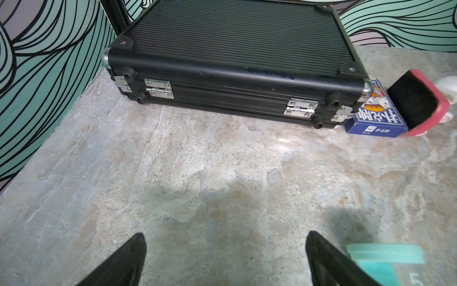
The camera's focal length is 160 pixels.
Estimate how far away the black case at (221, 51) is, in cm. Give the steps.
Physical size ≈ 28.2 cm
Edge pixels: (116, 37), (366, 72)
Apparent size = sqrt((366 - 116)^2 + (72 - 37)^2) = 252 px
Depth = focal length * physical size / apparent size = 160 * 28.2 / 252 = 17.9 cm
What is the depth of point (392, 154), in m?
0.191
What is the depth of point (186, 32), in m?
0.207
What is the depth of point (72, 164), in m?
0.178
